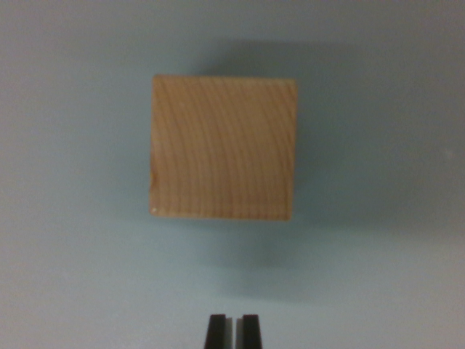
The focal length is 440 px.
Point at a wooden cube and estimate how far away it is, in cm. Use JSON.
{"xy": [223, 149], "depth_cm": 13.5}
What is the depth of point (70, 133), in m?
0.178
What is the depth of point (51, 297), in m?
0.183
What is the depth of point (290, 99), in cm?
13.4
